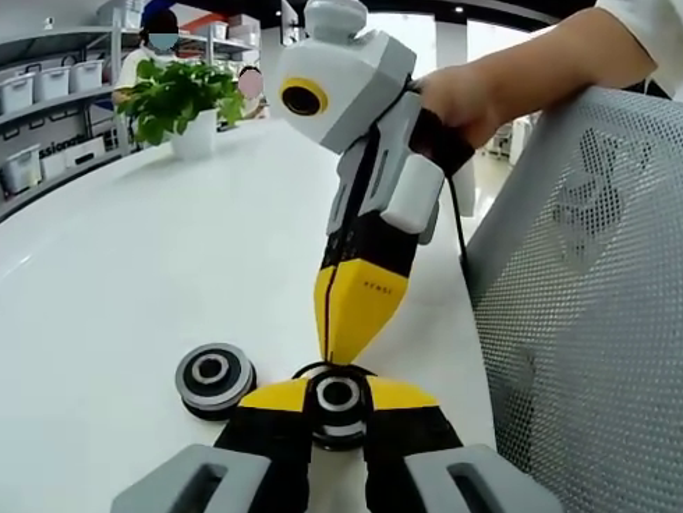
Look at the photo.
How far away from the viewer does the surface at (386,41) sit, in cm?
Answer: 13.0
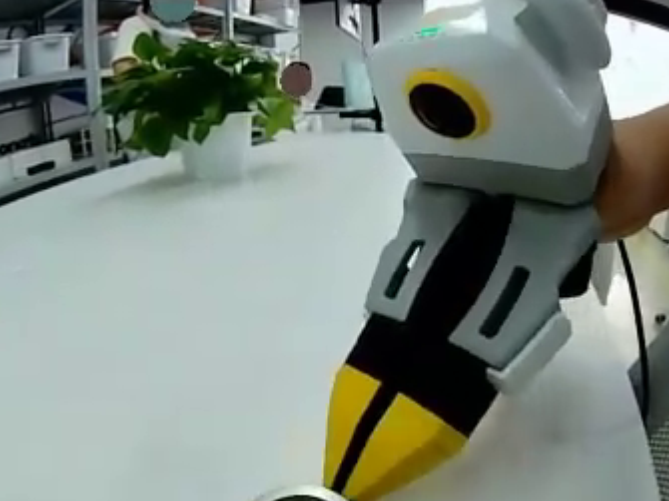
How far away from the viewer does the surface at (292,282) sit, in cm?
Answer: 33.1
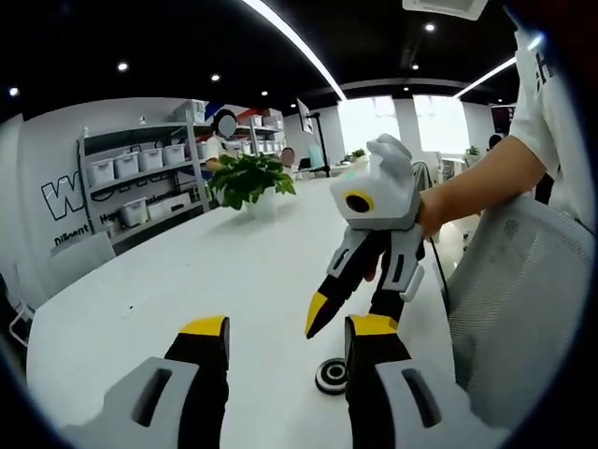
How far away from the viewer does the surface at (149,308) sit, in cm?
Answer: 31.9
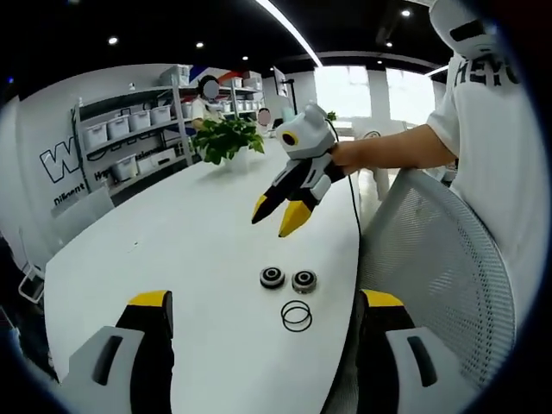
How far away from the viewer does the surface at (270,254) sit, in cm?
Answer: 37.2
